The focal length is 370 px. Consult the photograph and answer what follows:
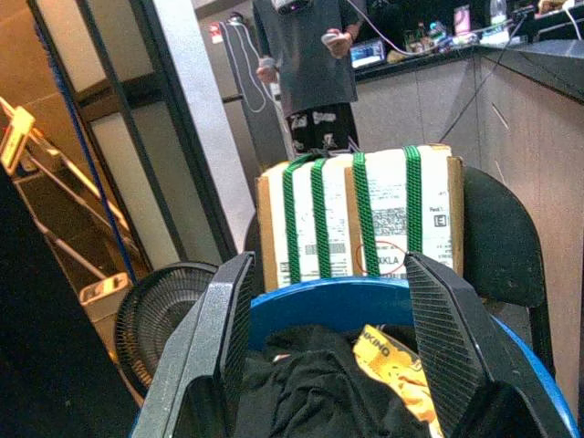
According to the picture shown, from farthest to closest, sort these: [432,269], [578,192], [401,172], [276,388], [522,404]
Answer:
[578,192], [401,172], [276,388], [432,269], [522,404]

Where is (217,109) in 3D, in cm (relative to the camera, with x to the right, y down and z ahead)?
(-28.5, -40.7, 141.6)

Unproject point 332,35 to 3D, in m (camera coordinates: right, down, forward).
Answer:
(0.164, -0.710, 1.447)

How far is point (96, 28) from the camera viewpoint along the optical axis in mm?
1053

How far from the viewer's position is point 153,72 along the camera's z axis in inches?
47.43

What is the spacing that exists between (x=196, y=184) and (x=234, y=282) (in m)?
1.298

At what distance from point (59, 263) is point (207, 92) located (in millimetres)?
917

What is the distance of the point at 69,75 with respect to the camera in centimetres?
122.0

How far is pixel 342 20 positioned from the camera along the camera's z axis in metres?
1.507

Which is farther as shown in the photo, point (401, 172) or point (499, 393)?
point (401, 172)

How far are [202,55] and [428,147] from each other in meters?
1.184

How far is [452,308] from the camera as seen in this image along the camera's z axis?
3.24 inches

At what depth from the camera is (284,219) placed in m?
0.470

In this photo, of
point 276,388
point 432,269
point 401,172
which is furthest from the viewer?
point 401,172

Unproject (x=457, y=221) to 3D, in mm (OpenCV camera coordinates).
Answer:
(180, 8, 396)

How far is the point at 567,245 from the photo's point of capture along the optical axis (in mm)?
631

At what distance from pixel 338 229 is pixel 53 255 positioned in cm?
50.9

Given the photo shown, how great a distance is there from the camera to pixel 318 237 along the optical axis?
1.485 feet

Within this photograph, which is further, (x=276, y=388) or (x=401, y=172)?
(x=401, y=172)

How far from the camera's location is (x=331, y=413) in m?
0.280

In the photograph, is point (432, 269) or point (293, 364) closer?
point (432, 269)

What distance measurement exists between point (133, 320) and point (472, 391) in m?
0.814

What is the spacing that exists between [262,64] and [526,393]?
1.689m
